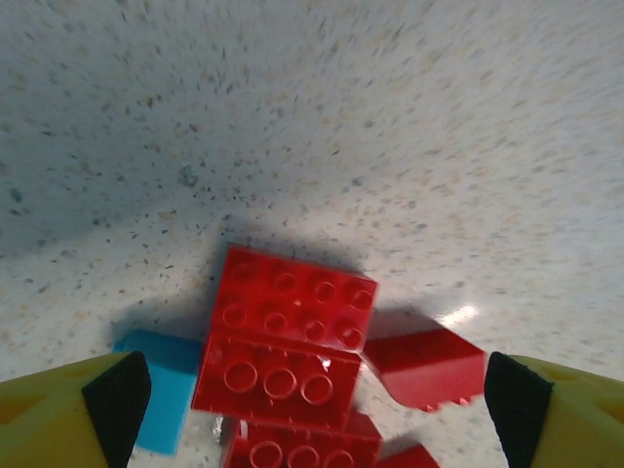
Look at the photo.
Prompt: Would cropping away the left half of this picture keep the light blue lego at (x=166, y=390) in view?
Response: No.

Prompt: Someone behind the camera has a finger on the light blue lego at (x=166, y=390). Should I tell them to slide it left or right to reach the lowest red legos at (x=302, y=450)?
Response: Right.

